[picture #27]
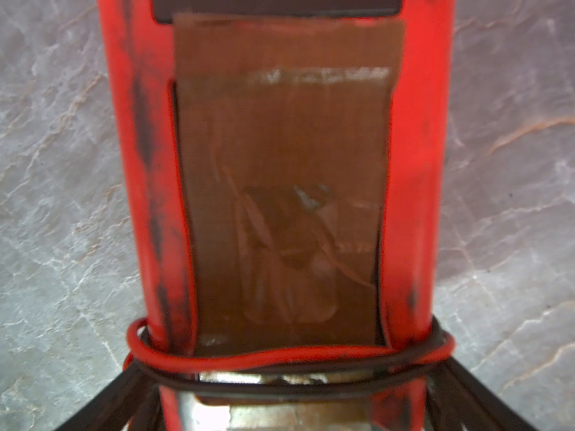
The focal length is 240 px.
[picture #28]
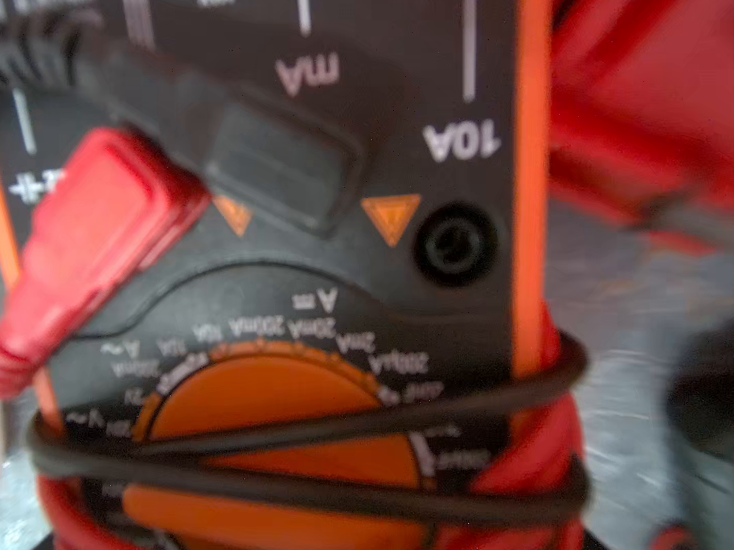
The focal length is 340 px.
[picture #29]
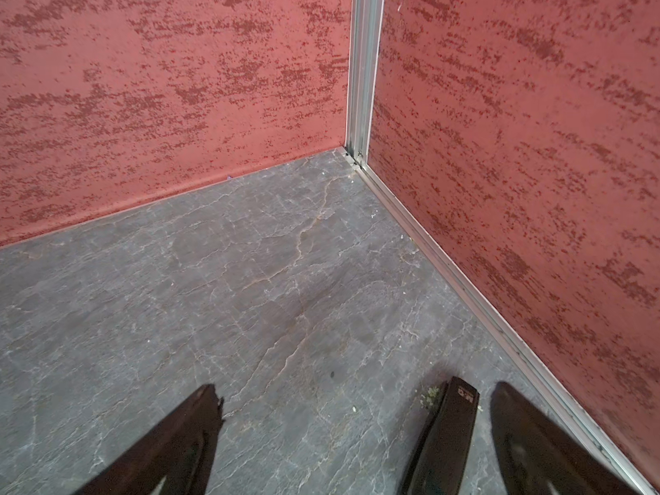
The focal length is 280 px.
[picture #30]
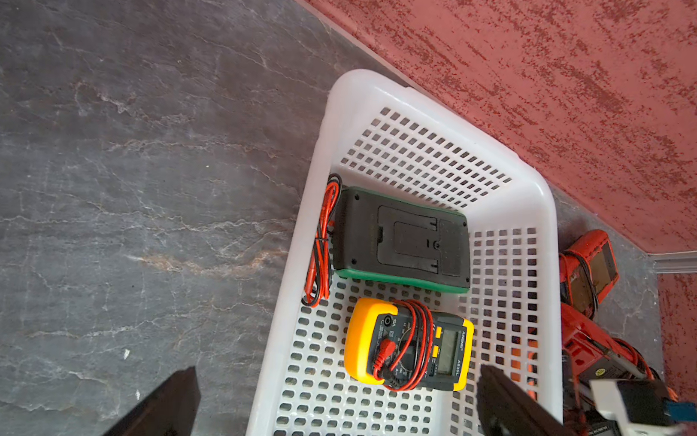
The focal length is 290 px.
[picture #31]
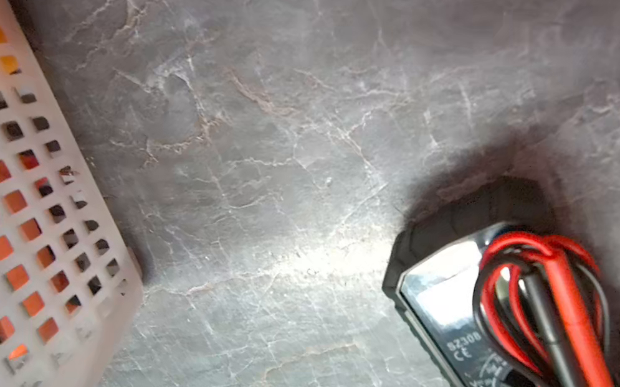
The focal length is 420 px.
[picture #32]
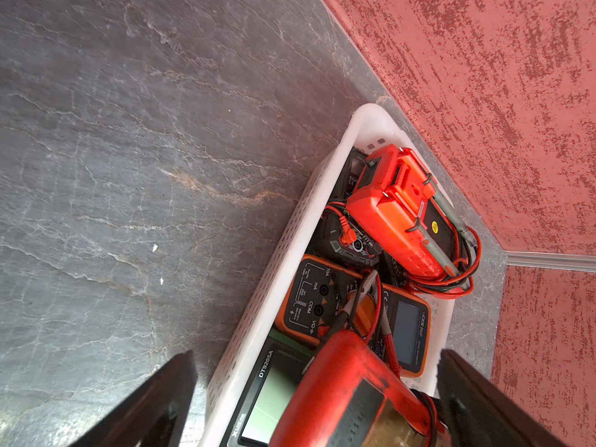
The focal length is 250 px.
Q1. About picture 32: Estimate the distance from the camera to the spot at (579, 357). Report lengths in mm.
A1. 587 mm, roughly.

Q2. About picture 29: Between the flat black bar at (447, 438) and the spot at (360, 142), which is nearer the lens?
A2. the flat black bar at (447, 438)

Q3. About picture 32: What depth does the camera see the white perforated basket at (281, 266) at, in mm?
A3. The white perforated basket at (281, 266) sits about 190 mm away.

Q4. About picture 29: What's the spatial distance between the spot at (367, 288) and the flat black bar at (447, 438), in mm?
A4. About 158 mm apart.

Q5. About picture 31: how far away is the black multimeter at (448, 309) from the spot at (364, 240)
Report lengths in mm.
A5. approx 51 mm

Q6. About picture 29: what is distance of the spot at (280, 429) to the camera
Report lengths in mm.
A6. Roughly 253 mm.

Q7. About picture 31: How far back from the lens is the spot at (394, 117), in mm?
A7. Around 157 mm.

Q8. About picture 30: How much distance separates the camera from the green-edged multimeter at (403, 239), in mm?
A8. About 288 mm.

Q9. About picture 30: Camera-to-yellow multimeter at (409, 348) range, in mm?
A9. Maybe 255 mm.

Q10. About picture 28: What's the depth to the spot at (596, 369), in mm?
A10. The spot at (596, 369) sits about 130 mm away.

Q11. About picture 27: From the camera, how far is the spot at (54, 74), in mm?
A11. Roughly 93 mm from the viewpoint.

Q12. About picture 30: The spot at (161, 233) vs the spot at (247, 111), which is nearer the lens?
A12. It's the spot at (161, 233).

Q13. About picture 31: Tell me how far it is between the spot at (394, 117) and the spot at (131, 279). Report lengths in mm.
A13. About 146 mm, straight-line.

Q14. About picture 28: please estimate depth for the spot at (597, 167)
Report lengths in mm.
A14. 70 mm.

